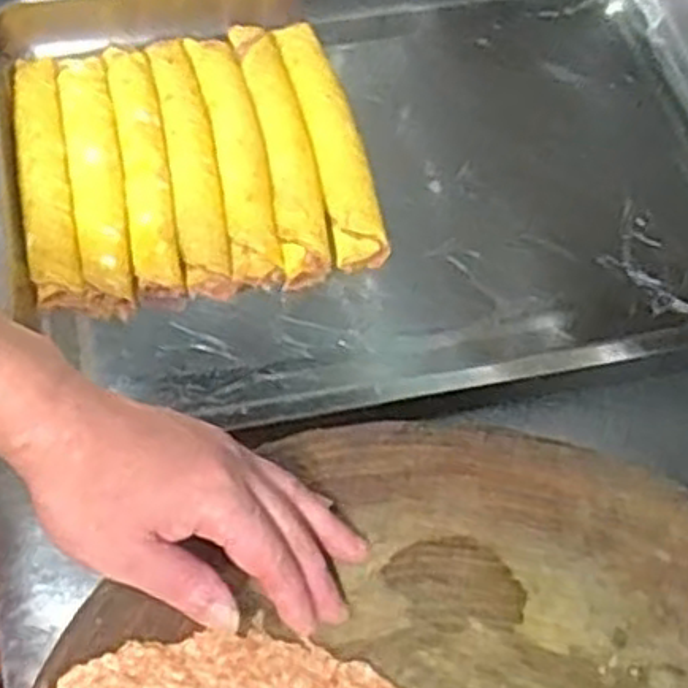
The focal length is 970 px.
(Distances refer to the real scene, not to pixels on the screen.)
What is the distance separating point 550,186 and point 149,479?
47.6cm

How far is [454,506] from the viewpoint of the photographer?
51.8 centimetres

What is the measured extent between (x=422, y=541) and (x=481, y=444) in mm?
65

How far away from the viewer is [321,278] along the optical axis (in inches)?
27.07

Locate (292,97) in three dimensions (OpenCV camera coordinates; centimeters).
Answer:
(-4.0, -19.1, 73.5)

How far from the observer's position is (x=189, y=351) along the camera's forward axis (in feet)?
2.138

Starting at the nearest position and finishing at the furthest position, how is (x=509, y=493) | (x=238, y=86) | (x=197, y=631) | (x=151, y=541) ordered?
(x=151, y=541) → (x=197, y=631) → (x=509, y=493) → (x=238, y=86)

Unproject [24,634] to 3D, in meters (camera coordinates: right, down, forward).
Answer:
(-0.183, 0.165, 0.562)

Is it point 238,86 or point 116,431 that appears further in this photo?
point 238,86

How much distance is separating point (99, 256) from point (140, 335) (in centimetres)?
6.3

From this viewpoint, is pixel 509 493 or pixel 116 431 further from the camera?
pixel 509 493

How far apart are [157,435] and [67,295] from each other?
25.4 cm

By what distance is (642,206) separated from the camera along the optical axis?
776mm

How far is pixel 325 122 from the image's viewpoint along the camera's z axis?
2.374ft

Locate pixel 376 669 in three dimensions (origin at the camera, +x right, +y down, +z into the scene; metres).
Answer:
(0.014, 0.150, 0.473)

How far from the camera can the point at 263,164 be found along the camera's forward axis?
0.699m

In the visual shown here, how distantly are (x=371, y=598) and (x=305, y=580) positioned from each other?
5.0 centimetres

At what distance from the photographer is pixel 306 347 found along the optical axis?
66.6 centimetres

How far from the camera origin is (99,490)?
408 mm

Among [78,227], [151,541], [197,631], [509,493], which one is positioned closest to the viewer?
[151,541]

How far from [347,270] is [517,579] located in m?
0.267

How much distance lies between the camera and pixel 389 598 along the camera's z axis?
0.490 metres
